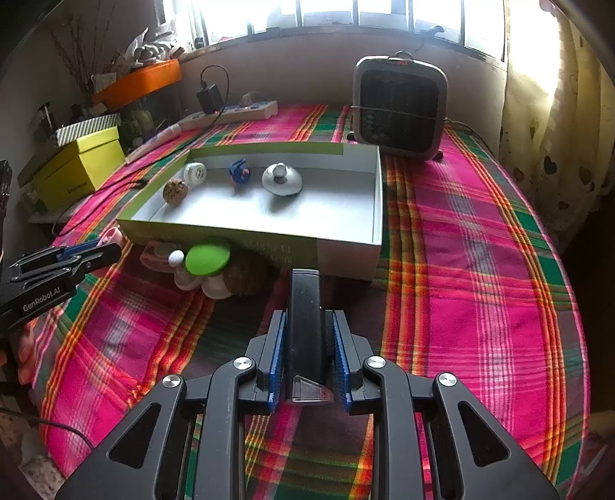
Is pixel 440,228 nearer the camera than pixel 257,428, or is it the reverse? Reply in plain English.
Pixel 257,428 is closer.
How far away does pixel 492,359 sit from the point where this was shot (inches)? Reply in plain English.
Estimated at 4.3 inches.
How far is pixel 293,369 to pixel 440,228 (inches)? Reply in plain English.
It comes to 6.9 inches.
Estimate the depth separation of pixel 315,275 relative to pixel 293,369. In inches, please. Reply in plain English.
About 1.2 inches further away.
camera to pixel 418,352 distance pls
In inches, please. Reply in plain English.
It's roughly 4.8 inches from the lens.
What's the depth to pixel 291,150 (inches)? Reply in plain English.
Roughly 9.7 inches.
